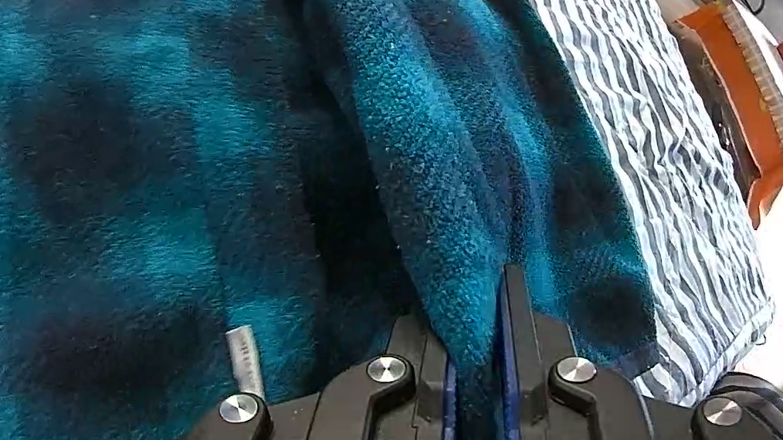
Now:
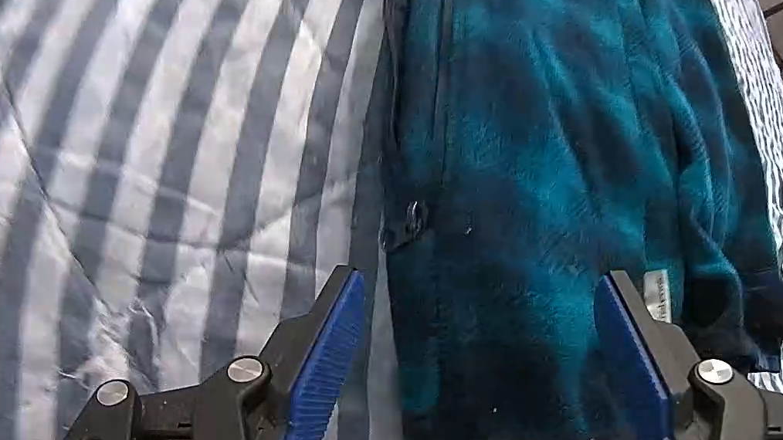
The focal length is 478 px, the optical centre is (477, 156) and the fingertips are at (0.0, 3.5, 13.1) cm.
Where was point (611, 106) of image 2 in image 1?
[115, 60]
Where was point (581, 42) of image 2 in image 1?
out of view
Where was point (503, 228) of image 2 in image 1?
out of view
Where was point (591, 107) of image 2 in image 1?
[71, 81]
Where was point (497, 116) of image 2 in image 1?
out of view
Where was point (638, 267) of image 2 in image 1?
[194, 330]
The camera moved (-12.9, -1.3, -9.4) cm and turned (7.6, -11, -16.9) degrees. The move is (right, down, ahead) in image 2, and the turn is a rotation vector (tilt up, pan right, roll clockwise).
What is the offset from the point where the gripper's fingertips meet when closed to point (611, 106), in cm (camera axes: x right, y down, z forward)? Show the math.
In image 1: (115, 60)
Lens distortion: too large to triangulate
Depth by eye ≈ 21.4 cm
Right of the camera ≈ 6.2 cm
Down from the camera ≈ -2.3 cm
Offset = (right, down, depth) - fingertips = (6.2, -2.3, 21.4) - (0.0, 3.5, 13.1) = (6.2, -5.8, 8.3) cm
Between the fingers? no
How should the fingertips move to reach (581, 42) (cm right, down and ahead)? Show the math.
In image 1: out of view, so can't triangulate
Depth by eye ≈ 22.4 cm
Right of the camera ≈ 5.1 cm
Down from the camera ≈ -5.5 cm
Offset = (right, down, depth) - fingertips = (5.1, -5.5, 22.4) - (0.0, 3.5, 13.1) = (5.1, -9.0, 9.3) cm
Between the fingers? no
